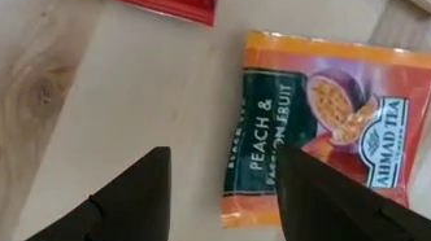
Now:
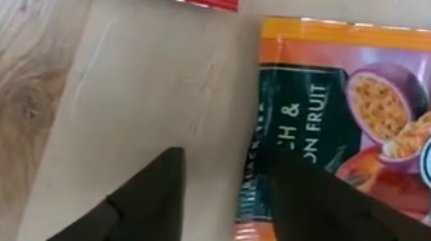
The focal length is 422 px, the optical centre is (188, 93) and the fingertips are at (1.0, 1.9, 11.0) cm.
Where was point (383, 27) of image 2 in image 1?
[331, 42]
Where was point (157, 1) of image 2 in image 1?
[152, 15]
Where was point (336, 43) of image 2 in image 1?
[299, 53]
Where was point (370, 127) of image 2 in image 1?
[323, 118]
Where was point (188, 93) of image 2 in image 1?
[172, 89]
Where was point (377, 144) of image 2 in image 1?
[328, 131]
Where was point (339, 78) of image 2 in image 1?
[301, 80]
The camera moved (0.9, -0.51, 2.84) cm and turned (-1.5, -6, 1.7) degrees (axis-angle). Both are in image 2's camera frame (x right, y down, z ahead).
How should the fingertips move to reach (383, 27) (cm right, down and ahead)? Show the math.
Match in image 1: (331, 42)
Lens distortion: small
Without the rotation = (331, 42) rotated by (1.5, 6, -1.7) degrees = (381, 23)
Shift in y = 23 - 27 = -4 px, too small to triangulate
Estimated depth ≈ 10.6 cm
Right of the camera = (x - centre x) * depth / focal length = (383 - 188) * 10.6 / 422 = 4.9 cm
Down from the camera = (y - centre y) * depth / focal length = (27 - 93) * 10.6 / 422 = -1.7 cm
Offset = (right, down, depth) - fingertips = (4.9, -1.7, 10.6) - (1.0, 1.9, 11.0) = (3.9, -3.6, -0.4) cm
Is that point where the fingertips would close? no
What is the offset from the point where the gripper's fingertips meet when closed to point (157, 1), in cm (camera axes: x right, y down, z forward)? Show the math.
Match in image 1: (152, 15)
Lens distortion: small
Without the rotation = (152, 15) rotated by (1.5, 6, -1.7) degrees = (194, 4)
Shift in x = 194 - 157 = 37 px
Pixels from centre = 194 - 188 = 6 px
Depth = (focal length * move right - pixels from centre * move ahead) / shift = (422 * 0.9 - 6 * 2.84) / 37 = (379.8 - 17.04) / 37 = 362.76 / 37 = 9.8 cm
Right of the camera = (x - centre x) * depth / focal length = (157 - 188) * 9.8 / 422 = -0.7 cm
Down from the camera = (y - centre y) * depth / focal length = (1 - 93) * 9.8 / 422 = -2.1 cm
Offset = (right, down, depth) - fingertips = (-0.7, -2.1, 9.8) - (1.0, 1.9, 11.0) = (-1.7, -4.0, -1.2) cm
Is that point where the fingertips would close? no
